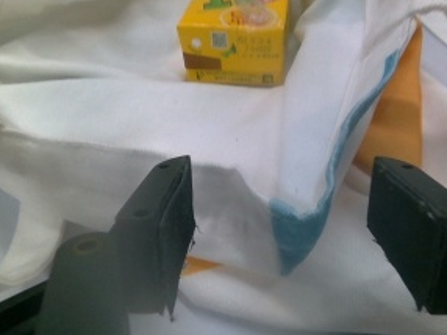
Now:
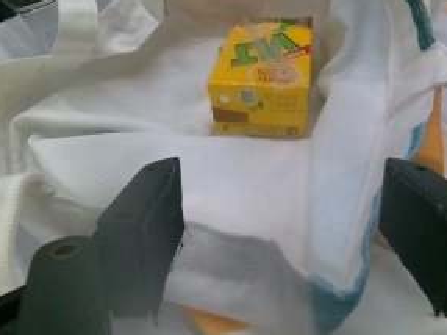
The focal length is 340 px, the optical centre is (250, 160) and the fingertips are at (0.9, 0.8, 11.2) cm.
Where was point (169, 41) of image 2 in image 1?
out of view
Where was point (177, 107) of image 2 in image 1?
[148, 56]
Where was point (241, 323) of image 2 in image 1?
[208, 262]
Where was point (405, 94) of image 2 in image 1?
[381, 27]
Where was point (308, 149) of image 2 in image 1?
[282, 95]
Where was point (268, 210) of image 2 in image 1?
[238, 152]
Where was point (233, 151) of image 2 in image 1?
[204, 97]
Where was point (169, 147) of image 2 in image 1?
[137, 93]
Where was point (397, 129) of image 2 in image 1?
[372, 63]
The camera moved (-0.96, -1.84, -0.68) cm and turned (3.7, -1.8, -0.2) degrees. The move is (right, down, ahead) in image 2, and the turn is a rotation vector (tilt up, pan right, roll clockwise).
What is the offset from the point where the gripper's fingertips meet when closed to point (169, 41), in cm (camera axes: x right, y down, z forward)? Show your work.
In image 1: out of view, so can't triangulate
Estimated depth ≈ 29.6 cm
Right of the camera = (x - centre x) · depth / focal length = (169 - 250) · 29.6 / 340 = -7.1 cm
Down from the camera = (y - centre y) · depth / focal length = (41 - 160) · 29.6 / 340 = -10.4 cm
Offset = (right, down, depth) - fingertips = (-7.1, -10.4, 29.6) - (0.9, 0.8, 11.2) = (-8.0, -11.2, 18.4) cm
Between the fingers? no
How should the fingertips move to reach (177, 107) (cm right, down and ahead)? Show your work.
In image 1: (148, 56)
Lens distortion: small
With the camera's turn undone = (148, 56) rotated by (-3.7, 1.8, 0.2) degrees = (162, 80)
Parallax in y = 80 - 107 = -27 px
Pixels from centre = 80 - 160 = -80 px
Depth = (focal length · move down - pixels from centre · move ahead) / parallax = (340 · (-1.84) - (-80) · (-0.68)) / (-27) = (-625.6 - 54.4) / (-27) = -680 / (-27) = 25.2 cm
Right of the camera = (x - centre x) · depth / focal length = (177 - 250) · 25.2 / 340 = -5.4 cm
Down from the camera = (y - centre y) · depth / focal length = (107 - 160) · 25.2 / 340 = -3.9 cm
Offset = (right, down, depth) - fingertips = (-5.4, -3.9, 25.2) - (0.9, 0.8, 11.2) = (-6.3, -4.7, 14.0) cm
Between the fingers? no
